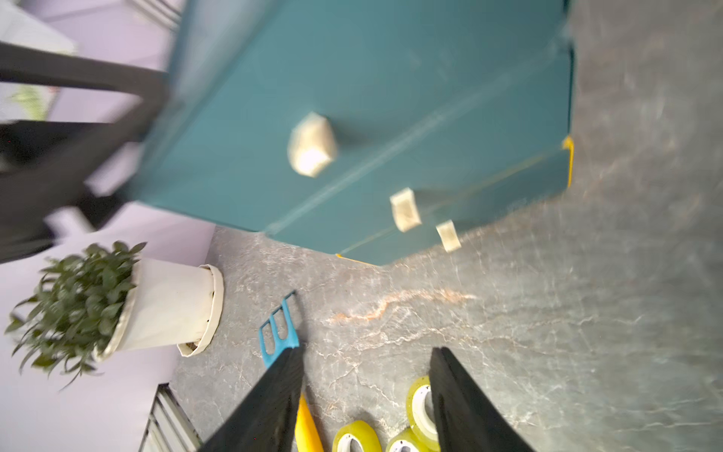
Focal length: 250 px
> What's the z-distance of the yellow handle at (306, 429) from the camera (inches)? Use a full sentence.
The picture puts the yellow handle at (306, 429) at a depth of 10.7in.
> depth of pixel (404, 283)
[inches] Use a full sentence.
The picture puts pixel (404, 283) at a depth of 10.4in.
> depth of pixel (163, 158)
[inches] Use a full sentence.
Measured from the camera, pixel (163, 158) is 3.9in away.
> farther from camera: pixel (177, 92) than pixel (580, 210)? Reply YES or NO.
NO
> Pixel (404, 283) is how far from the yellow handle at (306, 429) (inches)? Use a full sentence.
distance from the yellow handle at (306, 429) to pixel (404, 283) is roughly 7.1in
